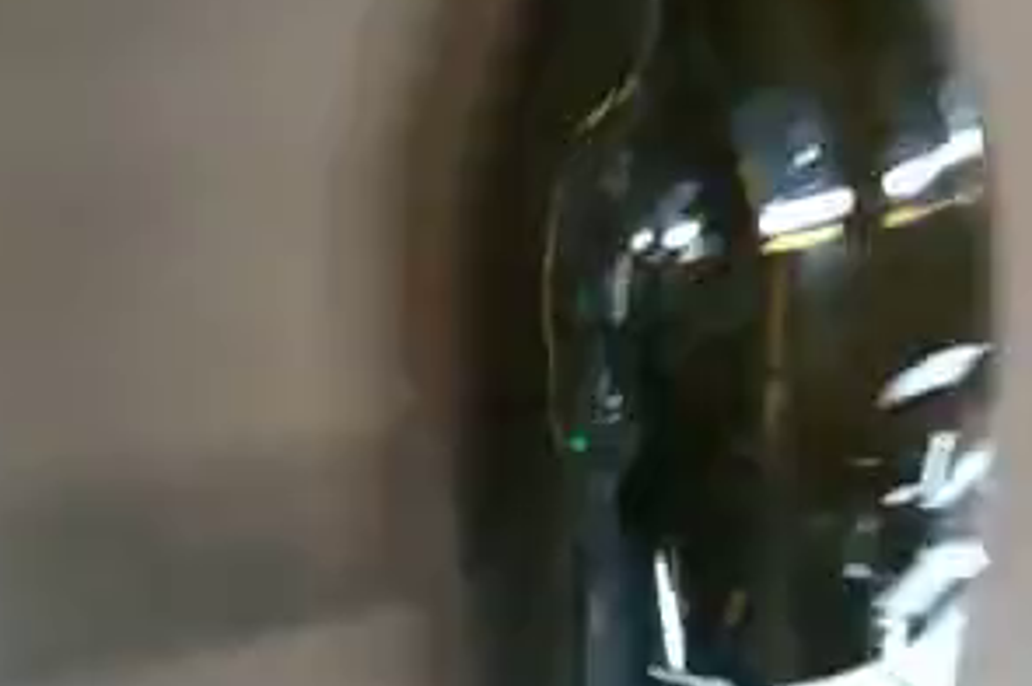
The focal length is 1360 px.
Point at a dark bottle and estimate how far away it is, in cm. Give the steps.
Location: (732, 351)
Edge pixels: (474, 210), (991, 234)
Size in pixels = √((991 − 474)² + (234 − 210)²) = 518 px
Physical size ≈ 7.3 cm
Distance = focal length × physical size / size in pixels = 1360 × 7.3 / 518 = 19.2 cm
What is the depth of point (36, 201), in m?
0.194
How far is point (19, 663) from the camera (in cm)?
22.3
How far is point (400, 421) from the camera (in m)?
0.242
